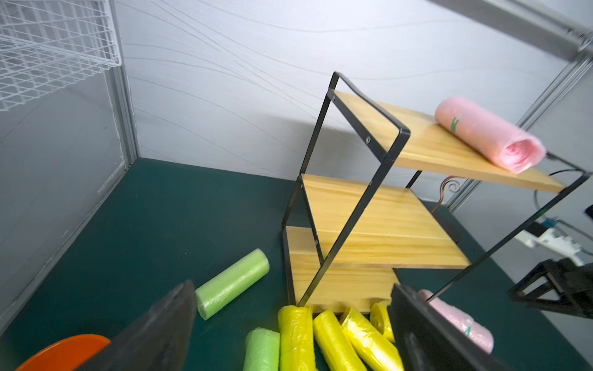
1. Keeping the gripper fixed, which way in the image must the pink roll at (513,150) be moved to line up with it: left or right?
left
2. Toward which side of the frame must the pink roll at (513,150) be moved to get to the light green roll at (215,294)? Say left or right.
left
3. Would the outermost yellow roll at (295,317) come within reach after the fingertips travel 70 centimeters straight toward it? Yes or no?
yes
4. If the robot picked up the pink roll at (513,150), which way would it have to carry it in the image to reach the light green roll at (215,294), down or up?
down
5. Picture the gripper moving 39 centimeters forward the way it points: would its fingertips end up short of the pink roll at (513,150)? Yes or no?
no
